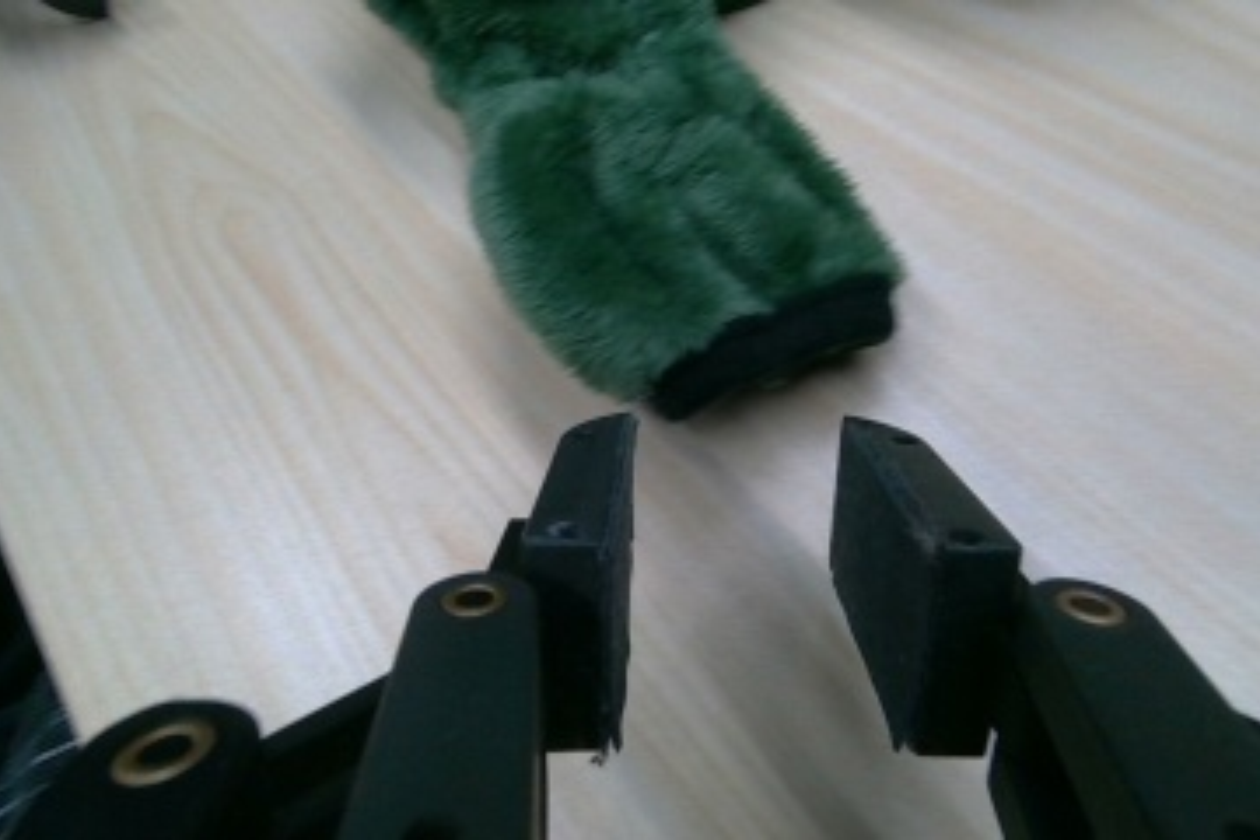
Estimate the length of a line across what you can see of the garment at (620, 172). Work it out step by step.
Real size ≈ 6.4 cm
Edges: (482, 238), (776, 100)
Apparent size = √((776 − 482)² + (238 − 100)²) = 325 px
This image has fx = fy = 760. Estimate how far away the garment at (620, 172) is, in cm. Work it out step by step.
Depth = focal length × real size / apparent size = 760 × 6.4 / 325 = 15.0 cm
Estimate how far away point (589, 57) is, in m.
0.157
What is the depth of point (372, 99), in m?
0.188
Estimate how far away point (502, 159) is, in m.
0.141
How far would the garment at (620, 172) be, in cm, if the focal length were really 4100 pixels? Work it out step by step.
Depth = focal length × real size / apparent size = 4100 × 6.4 / 325 = 80.7 cm
